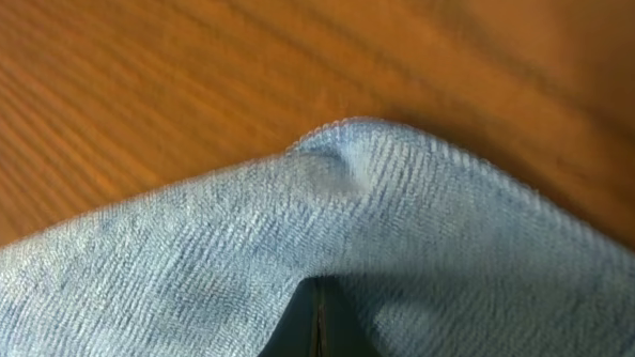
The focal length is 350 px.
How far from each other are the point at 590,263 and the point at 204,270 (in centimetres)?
9.7

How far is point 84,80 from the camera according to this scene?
0.141 m

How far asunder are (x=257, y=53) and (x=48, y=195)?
9.9 cm

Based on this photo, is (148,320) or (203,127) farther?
(203,127)

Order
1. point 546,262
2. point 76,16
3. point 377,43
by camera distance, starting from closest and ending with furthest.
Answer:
point 546,262, point 377,43, point 76,16

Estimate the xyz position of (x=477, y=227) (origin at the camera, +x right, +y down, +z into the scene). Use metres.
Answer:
(0.040, 0.012, 0.087)

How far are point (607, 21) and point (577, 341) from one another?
8.7 cm

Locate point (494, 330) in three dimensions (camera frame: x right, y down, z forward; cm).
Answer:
(4.4, 3.8, 8.7)

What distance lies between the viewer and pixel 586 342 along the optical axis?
8.4 centimetres

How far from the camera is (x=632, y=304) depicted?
3.16 inches

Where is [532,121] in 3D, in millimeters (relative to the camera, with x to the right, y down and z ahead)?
(61, -16, 97)

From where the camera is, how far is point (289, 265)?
0.309 feet

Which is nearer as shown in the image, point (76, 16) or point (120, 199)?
point (120, 199)

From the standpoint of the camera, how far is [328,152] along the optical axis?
0.325 ft

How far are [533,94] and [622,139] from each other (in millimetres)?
24

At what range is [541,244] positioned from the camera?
0.276 feet

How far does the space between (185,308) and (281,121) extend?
0.211 ft

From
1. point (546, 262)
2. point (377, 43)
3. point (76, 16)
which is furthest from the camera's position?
point (76, 16)

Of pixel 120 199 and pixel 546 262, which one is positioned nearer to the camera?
pixel 546 262

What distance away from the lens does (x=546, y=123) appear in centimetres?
9.6

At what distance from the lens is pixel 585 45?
9.8 cm

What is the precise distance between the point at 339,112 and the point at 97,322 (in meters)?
0.098

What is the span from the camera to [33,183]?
0.137 metres
